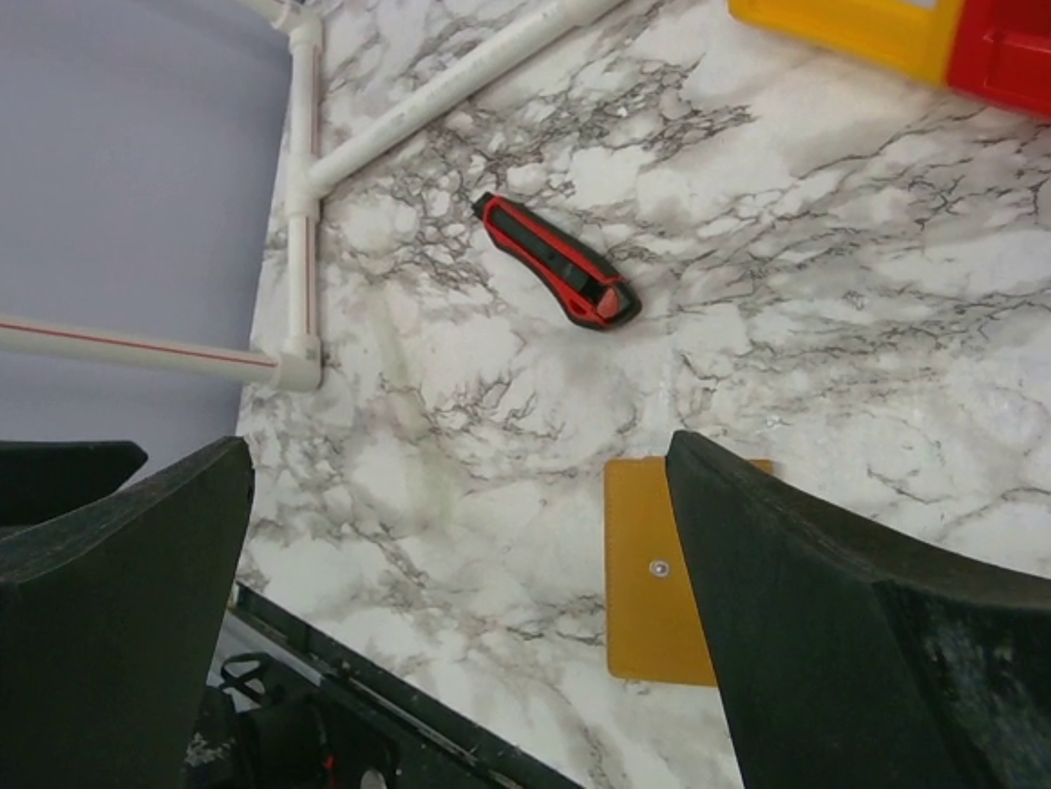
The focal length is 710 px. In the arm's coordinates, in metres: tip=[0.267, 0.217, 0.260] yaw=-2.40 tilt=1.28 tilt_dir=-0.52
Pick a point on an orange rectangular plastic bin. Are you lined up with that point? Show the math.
Orange rectangular plastic bin: pixel (905, 37)
Going straight down, the gripper lands at: (865, 506)
Offset right in the image ≈ 0.060 m
Offset up in the image ≈ 0.185 m
Image right, in the arm's axes = (cos(yaw), sin(yaw)) = (cos(-2.40), sin(-2.40)) = (-0.737, -0.675)
Image up, in the arm's axes = (-sin(yaw), cos(yaw)) = (0.675, -0.737)
Move = offset right × image right + offset up × image up = 0.060 × (-0.737, -0.675) + 0.185 × (0.675, -0.737) = (0.081, -0.177) m
New position = tip + move = (0.267, 0.217) + (0.081, -0.177) = (0.348, 0.040) m
Distance to move = √(0.081² + (-0.177)²) = 0.195 m
Lined up (within 0.02 m)? 0.195 ≥ 0.02, so no
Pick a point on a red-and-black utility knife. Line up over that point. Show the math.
Red-and-black utility knife: pixel (599, 301)
Going straight down, the gripper lands at: (865, 506)
Offset right in the image ≈ -0.120 m
Offset up in the image ≈ 0.125 m
Image right, in the arm's axes = (cos(yaw), sin(yaw)) = (cos(-2.40), sin(-2.40)) = (-0.737, -0.675)
Image up, in the arm's axes = (-sin(yaw), cos(yaw)) = (0.675, -0.737)
Move = offset right × image right + offset up × image up = -0.120 × (-0.737, -0.675) + 0.125 × (0.675, -0.737) = (0.173, -0.011) m
New position = tip + move = (0.267, 0.217) + (0.173, -0.011) = (0.440, 0.206) m
Distance to move = √(0.173² + (-0.011)²) = 0.173 m
Lined up already (within 0.02 m)? 0.173 ≥ 0.02, so no
